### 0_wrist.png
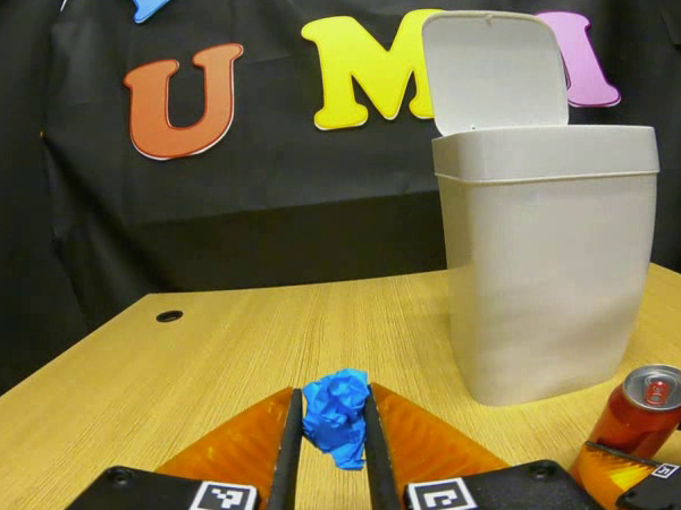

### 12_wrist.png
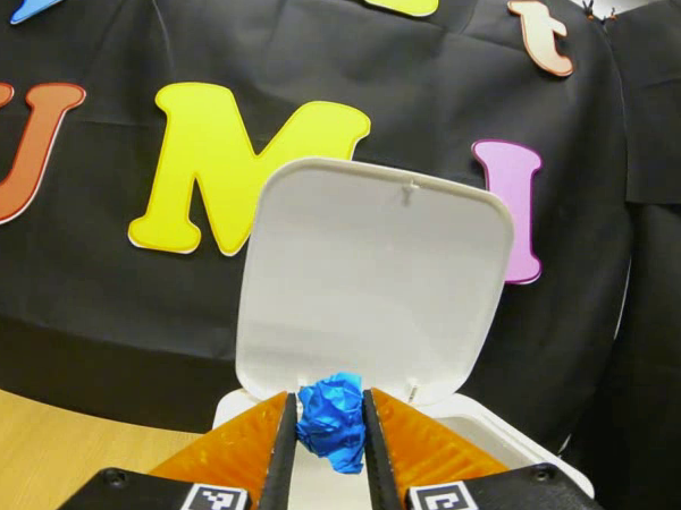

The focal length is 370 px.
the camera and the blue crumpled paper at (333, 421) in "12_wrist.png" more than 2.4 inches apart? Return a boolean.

true

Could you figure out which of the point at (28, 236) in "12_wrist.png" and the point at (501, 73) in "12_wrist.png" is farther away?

the point at (501, 73) in "12_wrist.png"

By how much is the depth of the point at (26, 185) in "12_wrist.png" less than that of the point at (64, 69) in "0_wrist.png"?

9 inches

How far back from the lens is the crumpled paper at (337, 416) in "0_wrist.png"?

5 inches

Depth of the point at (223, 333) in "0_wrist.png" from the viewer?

20 inches

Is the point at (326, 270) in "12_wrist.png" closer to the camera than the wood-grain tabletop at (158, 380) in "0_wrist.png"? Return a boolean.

true

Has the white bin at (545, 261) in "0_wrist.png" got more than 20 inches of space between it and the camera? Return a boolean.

false

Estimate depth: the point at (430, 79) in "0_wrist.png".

15 inches

